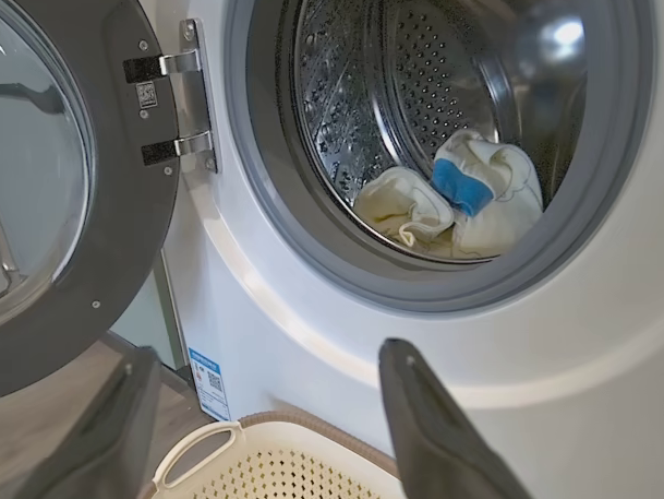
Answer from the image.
Okay, the point at (377,248) versus the point at (325,54): which one's closer to the camera?
=> the point at (377,248)
Compared with the point at (457,318), is the point at (355,321) farther from the camera? (Y/N)
=> Y
How far from the camera would you say the point at (337,343) is? No need to be exact.
=> 20 inches
Tell me how far into the scene the point at (661,129) sits, measured from the camera. No need to be exact.
=> 12 inches
Please tell me the depth of the point at (181,349) as seen from the camera. No need to be exact.
=> 29 inches
What's the straight distance from the point at (661,129) over to the point at (337,343)? No need to be exact.
=> 12 inches
What is the distance between the point at (181,349) and the point at (377,248), measured point to point? No need to be exact.
=> 15 inches
